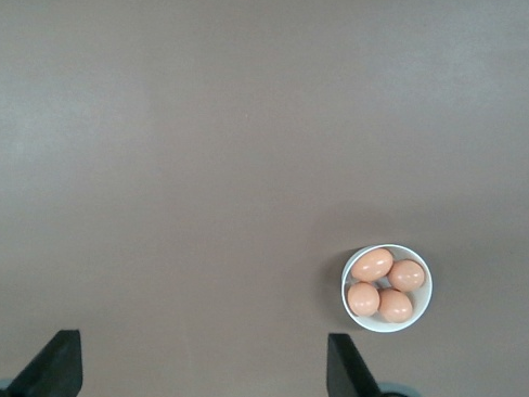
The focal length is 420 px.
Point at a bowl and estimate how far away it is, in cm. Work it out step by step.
Position in the image: (420, 296)
Edges: (342, 288), (431, 288)
Apparent span = 431 - 342 = 89 px
True span ≈ 11.5 cm
Depth = focal length · true span / apparent span = 420 · 11.5 / 89 = 54.3 cm
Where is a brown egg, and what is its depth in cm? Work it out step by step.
Position in the image: (374, 264)
Edges: (353, 276), (390, 255)
Apparent span = √((390 - 353)² + (276 - 255)²) = 43 px
True span ≈ 5.5 cm
Depth = focal length · true span / apparent span = 420 · 5.5 / 43 = 53.7 cm
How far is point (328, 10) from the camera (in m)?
0.546
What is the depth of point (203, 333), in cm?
59.4
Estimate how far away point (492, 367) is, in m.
0.595
